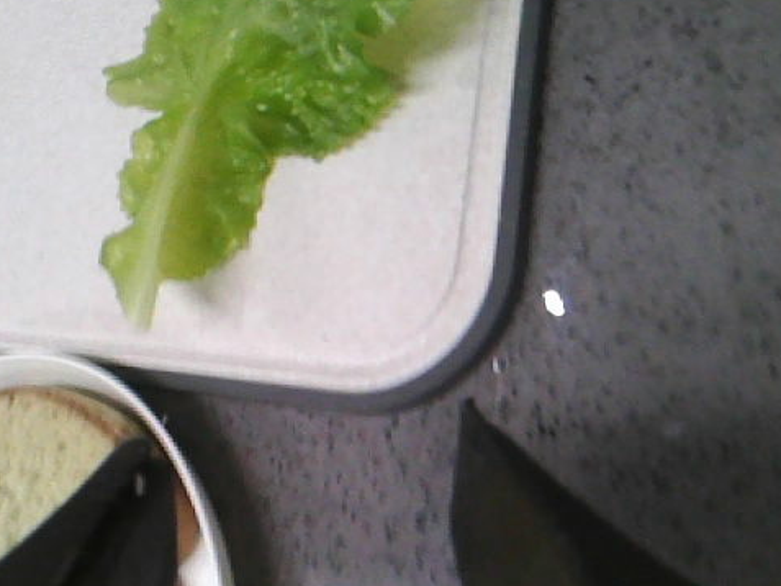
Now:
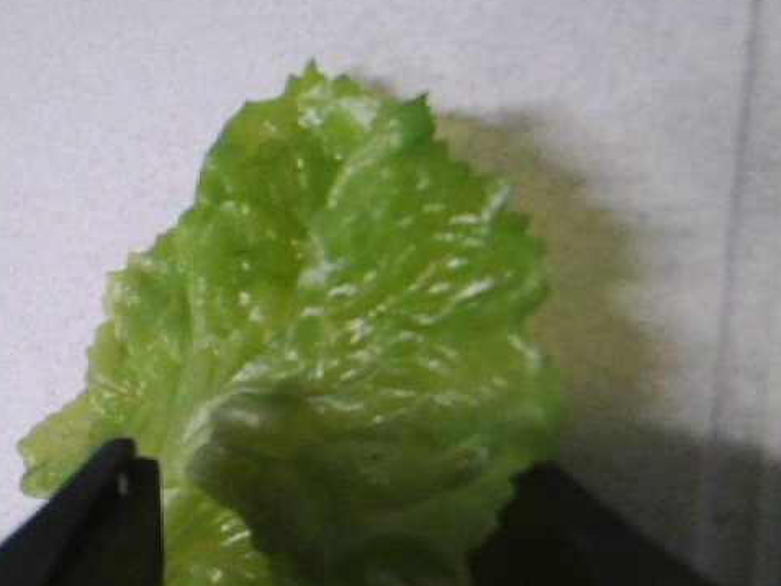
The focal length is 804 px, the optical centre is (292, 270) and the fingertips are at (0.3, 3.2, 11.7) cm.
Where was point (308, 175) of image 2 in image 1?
out of view
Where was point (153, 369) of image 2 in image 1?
[197, 25]
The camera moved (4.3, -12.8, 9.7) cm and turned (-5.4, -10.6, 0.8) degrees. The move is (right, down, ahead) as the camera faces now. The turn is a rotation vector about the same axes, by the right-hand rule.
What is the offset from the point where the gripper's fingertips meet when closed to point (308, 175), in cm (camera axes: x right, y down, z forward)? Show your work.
In image 1: out of view, so can't triangulate
Depth ~ 14.1 cm
Right of the camera = (x - centre x) * depth / focal length = (308 - 292) * 14.1 / 804 = 0.3 cm
Down from the camera = (y - centre y) * depth / focal length = (175 - 270) * 14.1 / 804 = -1.7 cm
From the fingertips = (right, down, depth) - fingertips = (0.3, -1.7, 14.1) - (0.3, 3.2, 11.7) = (0.0, -4.9, 2.4) cm
Between the fingers? no
